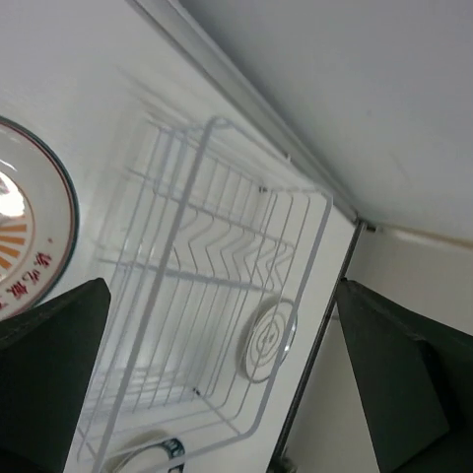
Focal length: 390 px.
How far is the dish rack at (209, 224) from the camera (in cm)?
57.5
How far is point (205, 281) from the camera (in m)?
0.597
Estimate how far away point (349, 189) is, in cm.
96.8
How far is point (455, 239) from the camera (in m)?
1.067
